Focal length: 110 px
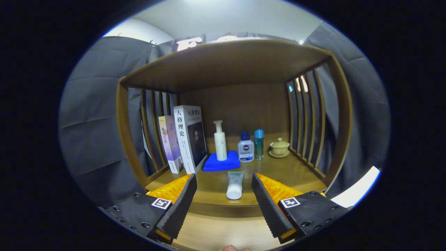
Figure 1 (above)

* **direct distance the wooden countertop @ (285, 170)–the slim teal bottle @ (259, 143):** 15.5 cm
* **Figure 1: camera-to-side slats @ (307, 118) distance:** 31.9 cm
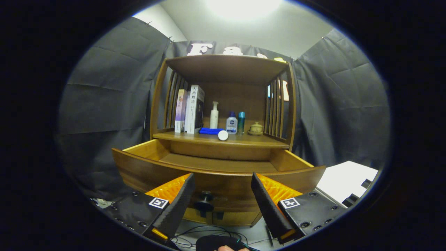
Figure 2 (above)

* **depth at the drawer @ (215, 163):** 44.6 cm
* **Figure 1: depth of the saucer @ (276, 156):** 42.2 cm
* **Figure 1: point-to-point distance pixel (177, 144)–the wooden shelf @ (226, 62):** 34.3 cm
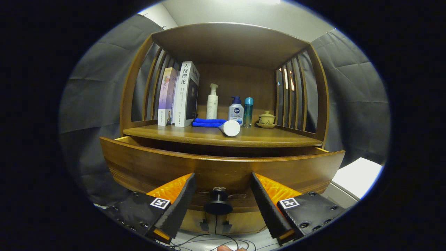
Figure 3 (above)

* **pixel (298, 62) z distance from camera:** 29.7 cm
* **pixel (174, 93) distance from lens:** 37.5 cm
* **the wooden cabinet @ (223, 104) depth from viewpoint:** 54.9 cm
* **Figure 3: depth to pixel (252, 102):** 45.4 cm
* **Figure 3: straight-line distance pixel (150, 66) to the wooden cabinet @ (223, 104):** 38.9 cm
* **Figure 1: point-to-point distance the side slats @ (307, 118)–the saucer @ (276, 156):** 21.0 cm
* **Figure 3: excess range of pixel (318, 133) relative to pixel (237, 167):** 10.3 cm
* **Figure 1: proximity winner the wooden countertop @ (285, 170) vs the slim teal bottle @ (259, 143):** the wooden countertop
